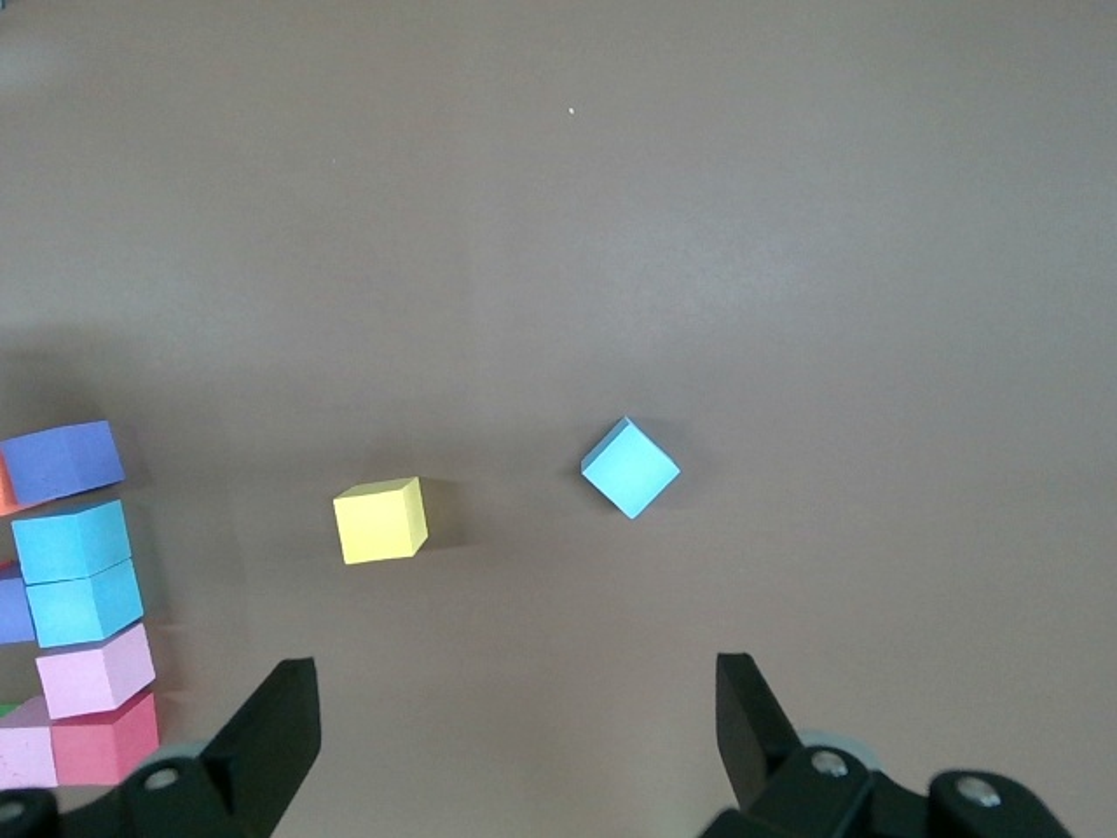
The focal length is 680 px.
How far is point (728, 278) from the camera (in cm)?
61.0
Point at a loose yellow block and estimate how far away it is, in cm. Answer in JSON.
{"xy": [381, 522], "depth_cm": 58.7}
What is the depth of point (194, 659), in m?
0.675
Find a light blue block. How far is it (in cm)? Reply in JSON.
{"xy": [627, 470], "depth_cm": 57.8}
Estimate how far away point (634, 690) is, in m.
0.661
